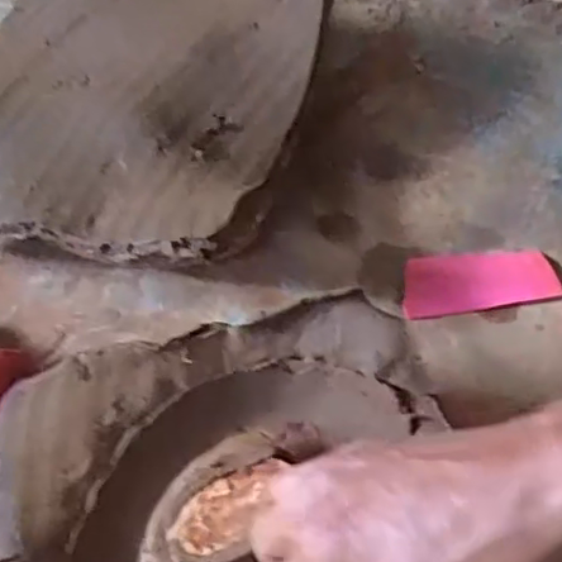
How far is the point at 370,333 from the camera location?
0.439 m

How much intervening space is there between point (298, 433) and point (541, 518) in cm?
17.9

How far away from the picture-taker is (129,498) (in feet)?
1.338

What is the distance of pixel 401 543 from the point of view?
0.297 metres

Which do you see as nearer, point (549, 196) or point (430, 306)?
point (430, 306)

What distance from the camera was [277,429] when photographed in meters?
0.443

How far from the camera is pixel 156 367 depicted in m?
0.430

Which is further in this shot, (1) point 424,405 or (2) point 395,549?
(1) point 424,405

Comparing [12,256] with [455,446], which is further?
[12,256]

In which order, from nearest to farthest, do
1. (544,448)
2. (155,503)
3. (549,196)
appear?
(544,448)
(155,503)
(549,196)

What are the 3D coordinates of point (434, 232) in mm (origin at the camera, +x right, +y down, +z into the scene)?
(113, -36, 584)

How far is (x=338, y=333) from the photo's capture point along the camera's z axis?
440 millimetres

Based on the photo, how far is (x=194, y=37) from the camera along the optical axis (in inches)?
23.49

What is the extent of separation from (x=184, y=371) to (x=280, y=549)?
0.395 ft

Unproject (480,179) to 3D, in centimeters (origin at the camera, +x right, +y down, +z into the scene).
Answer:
(15.6, -8.0, 62.0)

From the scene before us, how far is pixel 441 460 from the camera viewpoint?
12.24 inches

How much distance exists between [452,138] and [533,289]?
0.532ft

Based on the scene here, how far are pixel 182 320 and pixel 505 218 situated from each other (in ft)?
0.833

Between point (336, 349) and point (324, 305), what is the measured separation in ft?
0.084

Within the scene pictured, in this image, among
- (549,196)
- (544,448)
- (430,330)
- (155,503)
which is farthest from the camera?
(549,196)

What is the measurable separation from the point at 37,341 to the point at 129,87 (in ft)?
0.625

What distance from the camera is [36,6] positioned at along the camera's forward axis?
63.0cm

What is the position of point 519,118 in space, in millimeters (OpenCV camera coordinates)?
(199, -136, 663)
